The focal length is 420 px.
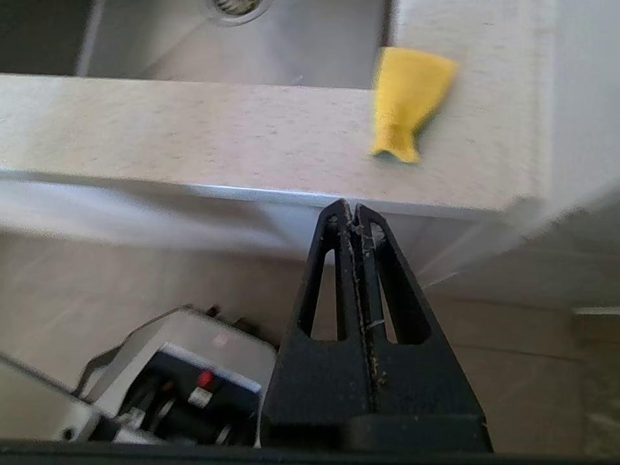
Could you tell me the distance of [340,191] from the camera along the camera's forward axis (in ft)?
1.11

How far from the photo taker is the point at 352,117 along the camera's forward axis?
357mm

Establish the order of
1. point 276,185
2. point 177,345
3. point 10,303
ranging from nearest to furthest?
point 276,185, point 177,345, point 10,303

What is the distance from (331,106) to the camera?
362 mm

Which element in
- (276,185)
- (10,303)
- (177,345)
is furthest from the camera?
(10,303)

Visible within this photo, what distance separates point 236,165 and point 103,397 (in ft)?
2.81

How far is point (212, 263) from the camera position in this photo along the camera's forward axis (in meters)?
1.31

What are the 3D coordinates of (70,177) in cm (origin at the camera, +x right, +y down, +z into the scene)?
(-21.9, -5.1, 37.8)

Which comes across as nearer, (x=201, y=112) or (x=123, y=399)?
(x=201, y=112)

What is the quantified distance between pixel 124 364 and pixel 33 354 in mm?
496

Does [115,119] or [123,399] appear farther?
[123,399]

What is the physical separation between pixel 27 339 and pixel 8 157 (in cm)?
114.7

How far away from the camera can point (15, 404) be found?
0.34 meters

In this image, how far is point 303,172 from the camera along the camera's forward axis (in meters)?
0.35

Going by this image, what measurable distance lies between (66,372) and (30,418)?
42.33 inches

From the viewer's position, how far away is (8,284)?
1.34m

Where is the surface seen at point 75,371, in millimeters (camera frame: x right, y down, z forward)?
(-703, 416, 1238)

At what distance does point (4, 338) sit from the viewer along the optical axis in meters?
1.29

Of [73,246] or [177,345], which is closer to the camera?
[177,345]

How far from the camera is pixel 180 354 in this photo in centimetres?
96.2

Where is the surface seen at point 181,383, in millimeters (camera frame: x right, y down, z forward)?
(-300, 352, 962)

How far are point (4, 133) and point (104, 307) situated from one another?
3.364 feet

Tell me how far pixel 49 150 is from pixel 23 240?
1.25 metres
